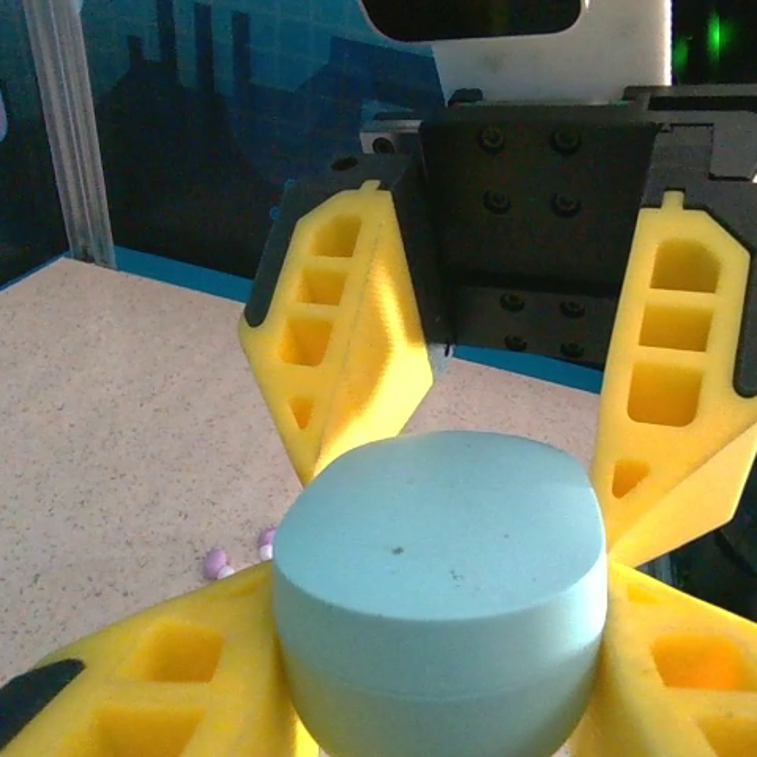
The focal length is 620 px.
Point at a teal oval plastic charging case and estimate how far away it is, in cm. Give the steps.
Location: (440, 559)
Endpoints: (273, 594), (606, 594)
Span in pixels = 606 − 273 = 333 px
Actual span ≈ 3.5 cm
Distance from the camera = focal length × actual span / span in pixels = 620 × 3.5 / 333 = 6.5 cm
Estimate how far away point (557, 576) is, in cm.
6.1
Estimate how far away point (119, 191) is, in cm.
77.2
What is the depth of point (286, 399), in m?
0.113
